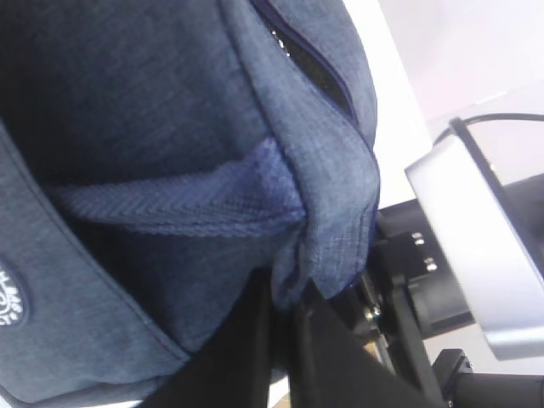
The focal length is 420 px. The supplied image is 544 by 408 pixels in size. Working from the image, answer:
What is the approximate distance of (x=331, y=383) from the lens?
2.64 inches

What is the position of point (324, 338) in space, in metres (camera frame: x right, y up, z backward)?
(0.010, -0.029, -0.082)

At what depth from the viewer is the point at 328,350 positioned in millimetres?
78

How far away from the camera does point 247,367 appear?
0.237 feet

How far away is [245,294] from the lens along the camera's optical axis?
102 mm

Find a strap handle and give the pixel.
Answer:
[178,204]

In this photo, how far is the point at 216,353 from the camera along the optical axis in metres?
0.08

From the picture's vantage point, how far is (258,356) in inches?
3.05

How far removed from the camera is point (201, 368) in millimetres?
72

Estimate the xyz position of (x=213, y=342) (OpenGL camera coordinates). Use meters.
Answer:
(-0.012, -0.029, -0.082)

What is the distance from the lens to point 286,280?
0.11 meters
